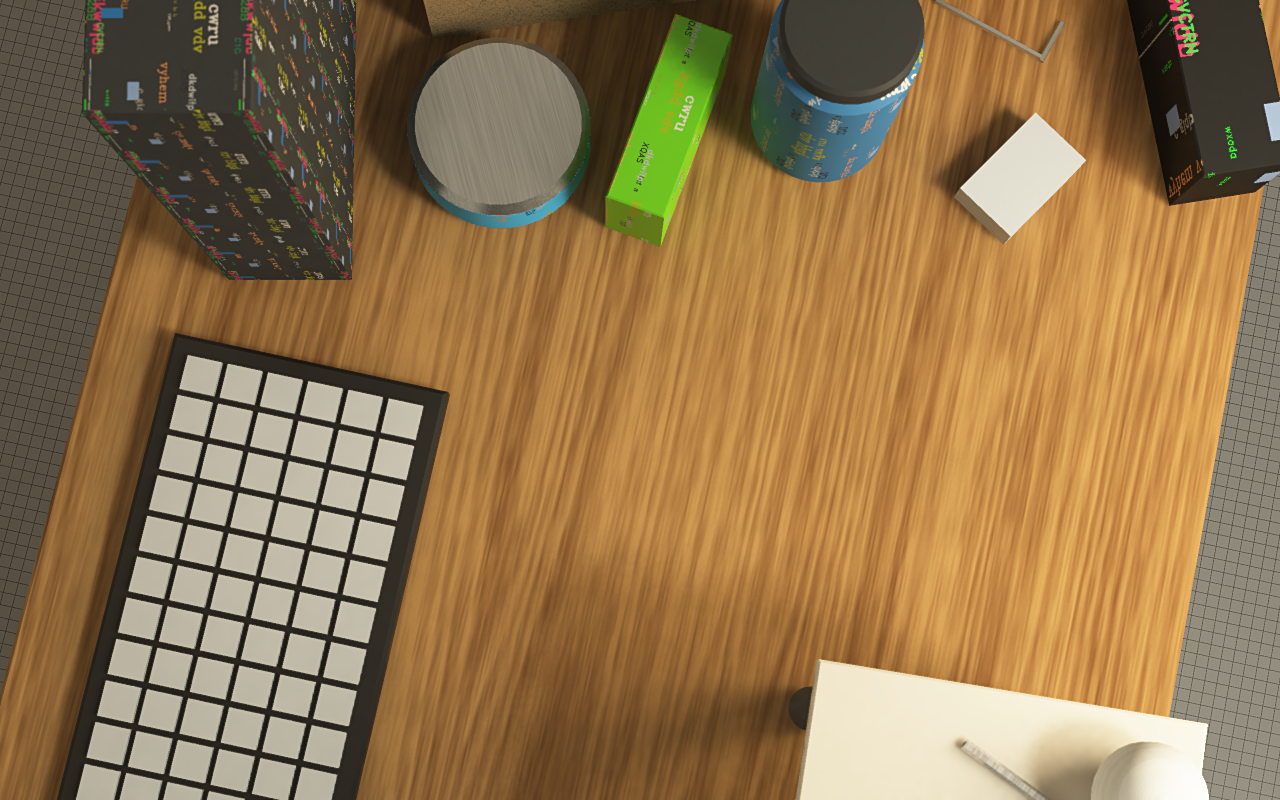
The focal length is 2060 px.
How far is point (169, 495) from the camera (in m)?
0.94
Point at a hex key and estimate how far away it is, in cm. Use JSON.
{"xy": [1003, 36], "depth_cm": 99.3}
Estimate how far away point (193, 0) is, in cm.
70.1
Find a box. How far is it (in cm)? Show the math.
Pixel: (667, 130)
Edge pixels: (628, 234), (706, 25)
Span in pixels = sqrt((706 - 628)^2 + (234 - 25)^2) = 223 px
Physical span ≈ 10.3 cm
Depth = focal length * physical span / span in pixels = 2060 * 10.3 / 223 = 95.1 cm
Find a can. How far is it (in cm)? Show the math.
Pixel: (499, 132)
Edge pixels: (499, 38), (499, 227)
Span in pixels = 227 - 38 = 189 px
Physical span ≈ 8.8 cm
Depth = focal length * physical span / span in pixels = 2060 * 8.8 / 189 = 95.9 cm
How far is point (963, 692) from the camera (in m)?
0.79
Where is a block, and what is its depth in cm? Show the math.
Pixel: (1019, 178)
Edge pixels: (978, 219), (1060, 136)
Span in pixels = sqrt((1060 - 978)^2 + (219 - 136)^2) = 117 px
Physical span ≈ 5.6 cm
Depth = focal length * physical span / span in pixels = 2060 * 5.6 / 117 = 98.6 cm
